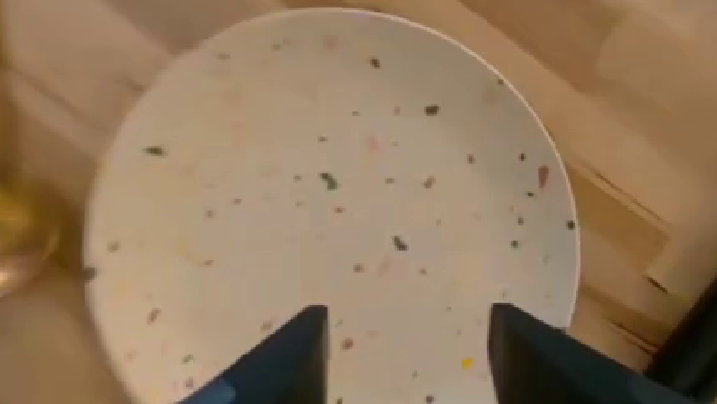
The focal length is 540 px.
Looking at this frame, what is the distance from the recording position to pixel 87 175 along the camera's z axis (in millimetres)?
227

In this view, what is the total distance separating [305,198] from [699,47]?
17.2 cm

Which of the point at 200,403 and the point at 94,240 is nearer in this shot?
the point at 200,403

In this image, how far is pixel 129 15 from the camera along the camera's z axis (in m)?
0.225

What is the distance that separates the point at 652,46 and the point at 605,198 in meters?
0.064

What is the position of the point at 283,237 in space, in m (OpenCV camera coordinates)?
(-0.031, 0.015, 0.227)

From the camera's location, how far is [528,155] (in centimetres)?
22.5

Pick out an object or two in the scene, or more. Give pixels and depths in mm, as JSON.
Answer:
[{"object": "speckled plate", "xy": [329, 202], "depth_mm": 226}]

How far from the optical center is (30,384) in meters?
0.229

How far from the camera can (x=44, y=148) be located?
0.227 meters

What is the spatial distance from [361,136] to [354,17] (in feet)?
0.156

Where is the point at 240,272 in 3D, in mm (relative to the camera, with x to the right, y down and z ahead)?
(-50, 30, 227)

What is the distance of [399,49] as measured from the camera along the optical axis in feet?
0.737

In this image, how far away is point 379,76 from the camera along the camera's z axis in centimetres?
22.5

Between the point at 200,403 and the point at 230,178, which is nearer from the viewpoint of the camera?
the point at 200,403

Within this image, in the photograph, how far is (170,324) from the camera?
22.8cm

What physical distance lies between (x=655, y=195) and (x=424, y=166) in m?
0.097
